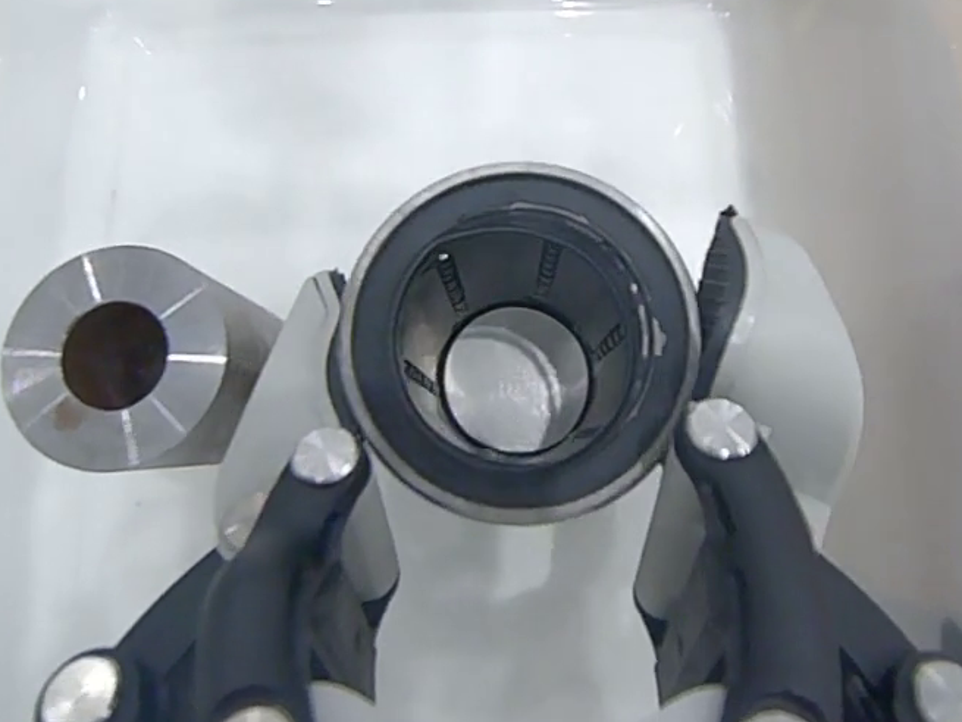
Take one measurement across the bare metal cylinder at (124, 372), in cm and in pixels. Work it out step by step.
Real size ≈ 3.7 cm
Endpoints: (81, 469), (176, 257)
Size in pixels = sqrt((176 - 81)^2 + (469 - 257)^2) = 232 px
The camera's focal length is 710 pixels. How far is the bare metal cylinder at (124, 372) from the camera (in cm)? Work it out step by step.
Depth = focal length * real size / size in pixels = 710 * 3.7 / 232 = 11.3 cm
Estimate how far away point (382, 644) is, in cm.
15.5
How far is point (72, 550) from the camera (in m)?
0.157
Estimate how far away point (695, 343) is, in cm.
10.3
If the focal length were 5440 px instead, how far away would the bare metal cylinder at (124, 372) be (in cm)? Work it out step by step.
Depth = focal length * real size / size in pixels = 5440 * 3.7 / 232 = 86.8 cm
